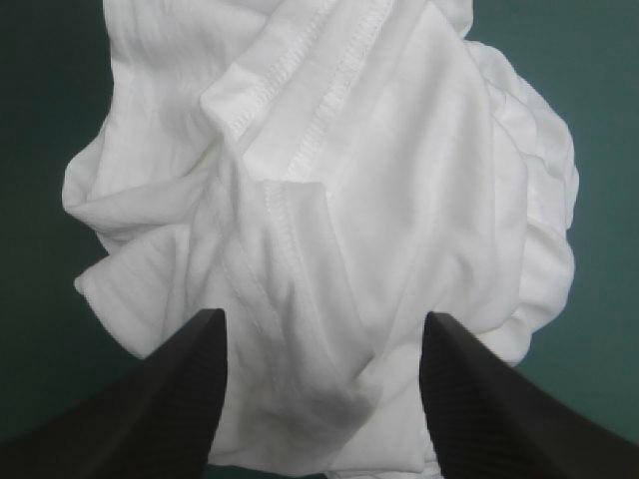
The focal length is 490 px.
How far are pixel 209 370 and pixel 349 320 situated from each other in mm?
49

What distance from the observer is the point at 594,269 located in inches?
8.75

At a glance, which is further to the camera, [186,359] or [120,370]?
[120,370]

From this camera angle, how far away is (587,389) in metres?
0.22

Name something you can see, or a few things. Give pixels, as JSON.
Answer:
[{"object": "T-shirt", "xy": [329, 200]}]

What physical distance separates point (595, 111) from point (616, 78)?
1.7 centimetres

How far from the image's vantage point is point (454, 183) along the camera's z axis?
0.16m

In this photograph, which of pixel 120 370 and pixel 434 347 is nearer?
pixel 434 347

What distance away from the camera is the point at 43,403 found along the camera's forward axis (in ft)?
0.79

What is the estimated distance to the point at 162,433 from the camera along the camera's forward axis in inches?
3.09

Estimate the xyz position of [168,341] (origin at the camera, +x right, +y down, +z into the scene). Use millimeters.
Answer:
(-30, 25, 100)

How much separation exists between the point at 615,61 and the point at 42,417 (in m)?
0.32

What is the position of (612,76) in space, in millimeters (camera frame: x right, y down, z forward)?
(132, -63, 224)

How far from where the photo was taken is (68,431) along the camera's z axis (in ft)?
0.23

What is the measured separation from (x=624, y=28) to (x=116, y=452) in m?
0.26

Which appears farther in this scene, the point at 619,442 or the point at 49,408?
the point at 49,408

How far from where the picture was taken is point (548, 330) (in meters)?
0.22

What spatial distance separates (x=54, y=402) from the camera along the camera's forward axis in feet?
0.79
